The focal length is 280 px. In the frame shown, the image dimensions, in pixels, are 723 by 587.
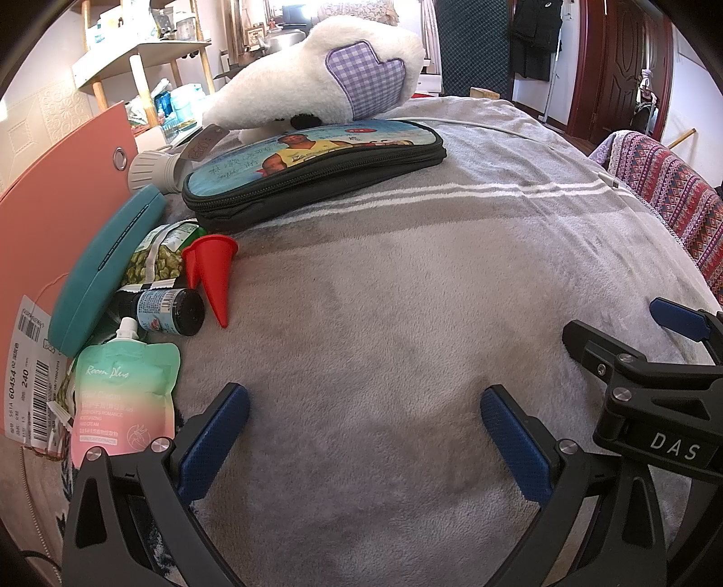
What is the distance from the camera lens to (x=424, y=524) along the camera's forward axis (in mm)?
95

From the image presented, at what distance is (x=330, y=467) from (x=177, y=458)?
74mm

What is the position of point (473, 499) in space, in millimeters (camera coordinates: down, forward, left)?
(91, 99, -53)

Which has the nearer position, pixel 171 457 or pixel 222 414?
pixel 171 457

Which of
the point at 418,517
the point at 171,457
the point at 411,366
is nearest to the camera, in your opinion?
the point at 171,457

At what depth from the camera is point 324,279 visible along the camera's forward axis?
18.9 centimetres

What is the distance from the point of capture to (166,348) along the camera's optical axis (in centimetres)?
14.7

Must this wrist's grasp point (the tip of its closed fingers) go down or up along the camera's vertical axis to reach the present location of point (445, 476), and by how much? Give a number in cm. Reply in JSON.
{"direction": "down", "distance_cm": 4.6}

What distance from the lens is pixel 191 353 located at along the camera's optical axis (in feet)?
0.515

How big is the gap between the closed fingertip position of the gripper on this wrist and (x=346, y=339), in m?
0.033

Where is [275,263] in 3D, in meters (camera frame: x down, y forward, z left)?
(-0.032, 0.203, 0.063)

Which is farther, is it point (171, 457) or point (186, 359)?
point (186, 359)

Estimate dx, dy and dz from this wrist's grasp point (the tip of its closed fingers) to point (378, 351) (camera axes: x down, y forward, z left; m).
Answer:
(-0.009, 0.023, -0.011)

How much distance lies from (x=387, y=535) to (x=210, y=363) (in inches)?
5.45

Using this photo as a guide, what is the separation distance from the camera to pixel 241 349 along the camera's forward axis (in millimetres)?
159

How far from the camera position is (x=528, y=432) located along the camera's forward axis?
0.078 meters

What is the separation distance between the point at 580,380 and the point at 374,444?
13.0cm

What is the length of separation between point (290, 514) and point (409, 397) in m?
0.085

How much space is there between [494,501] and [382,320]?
0.394 ft

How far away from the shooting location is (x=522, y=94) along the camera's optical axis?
10.806 feet

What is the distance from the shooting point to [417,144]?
0.855 ft

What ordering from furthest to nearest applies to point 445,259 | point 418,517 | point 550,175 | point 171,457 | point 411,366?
1. point 550,175
2. point 445,259
3. point 411,366
4. point 418,517
5. point 171,457

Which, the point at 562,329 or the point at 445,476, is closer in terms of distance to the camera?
the point at 445,476

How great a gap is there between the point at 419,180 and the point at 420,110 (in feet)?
1.085

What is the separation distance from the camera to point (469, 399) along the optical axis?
5.18 inches

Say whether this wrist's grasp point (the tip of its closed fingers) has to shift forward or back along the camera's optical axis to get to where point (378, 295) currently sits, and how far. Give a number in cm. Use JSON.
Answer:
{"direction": "forward", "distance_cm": 4.7}

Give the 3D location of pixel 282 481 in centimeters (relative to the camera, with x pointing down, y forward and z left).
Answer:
(8.5, 11.2, 3.7)
